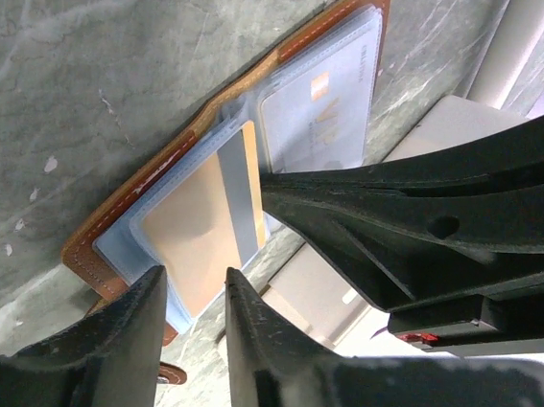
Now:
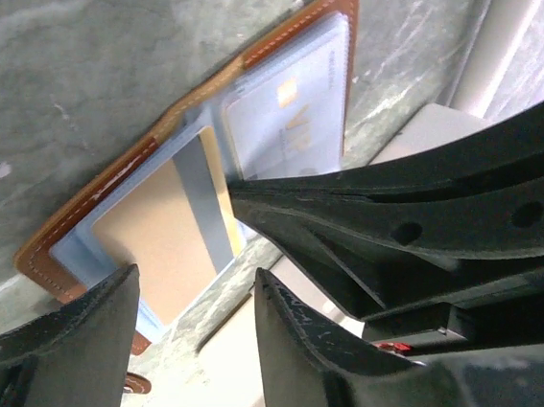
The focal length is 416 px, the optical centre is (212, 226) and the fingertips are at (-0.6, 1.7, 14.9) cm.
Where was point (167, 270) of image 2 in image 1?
[198, 262]
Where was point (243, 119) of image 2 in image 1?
[276, 112]
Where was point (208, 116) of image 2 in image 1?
[246, 110]
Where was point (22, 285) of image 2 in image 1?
[61, 277]
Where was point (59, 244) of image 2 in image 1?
[102, 238]
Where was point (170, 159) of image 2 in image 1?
[214, 153]
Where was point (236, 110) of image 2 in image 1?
[271, 104]
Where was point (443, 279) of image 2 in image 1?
[478, 272]
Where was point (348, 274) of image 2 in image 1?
[378, 266]
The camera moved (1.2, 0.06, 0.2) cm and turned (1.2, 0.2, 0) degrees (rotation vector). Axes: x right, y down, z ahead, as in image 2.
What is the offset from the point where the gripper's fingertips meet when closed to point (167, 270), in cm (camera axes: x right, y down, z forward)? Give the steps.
Same point in image 1: (198, 262)
Lens distortion: small
Without the rotation = (198, 262) rotated by (-1.2, -0.2, 0) degrees = (197, 271)
Parallax in x = 197 − 167 = 30 px
Pixels from centre = 197 − 212 = -15 px
Depth = (focal length × move right − pixels from centre × move ahead) ÷ parallax = (416 × 1.2 − (-15) × 0.2) ÷ 30 = (499.2 − (-3)) ÷ 30 = 502.2 ÷ 30 = 16.7 cm
Right of the camera = (x − centre x) × depth ÷ focal length = (167 − 212) × 16.7 ÷ 416 = -1.8 cm
Down from the camera = (y − centre y) × depth ÷ focal length = (270 − 226) × 16.7 ÷ 416 = 1.8 cm
From the fingertips = (right, down, depth) − fingertips = (-1.8, 1.8, 16.7) − (-0.6, 1.7, 14.9) = (-1.2, 0.1, 1.8) cm
Is that point where the fingertips would close? maybe
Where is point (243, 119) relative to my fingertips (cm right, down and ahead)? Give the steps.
Same point in image 1: (276, 112)
Lens distortion: small
Without the rotation = (276, 112) rotated by (-1.2, -0.2, 0) degrees = (274, 121)
Parallax in x = 274 − 243 = 31 px
Pixels from centre = 274 − 212 = 62 px
Depth = (focal length × move right − pixels from centre × move ahead) ÷ parallax = (416 × 1.2 − 62 × 0.2) ÷ 31 = (499.2 − 12.4) ÷ 31 = 486.8 ÷ 31 = 15.7 cm
Right of the camera = (x − centre x) × depth ÷ focal length = (243 − 212) × 15.7 ÷ 416 = 1.2 cm
Down from the camera = (y − centre y) × depth ÷ focal length = (119 − 226) × 15.7 ÷ 416 = -4.0 cm
From the fingertips = (right, down, depth) − fingertips = (1.2, -4.0, 15.7) − (-0.6, 1.7, 14.9) = (1.8, -5.7, 0.8) cm
Is that point where the fingertips would close? no
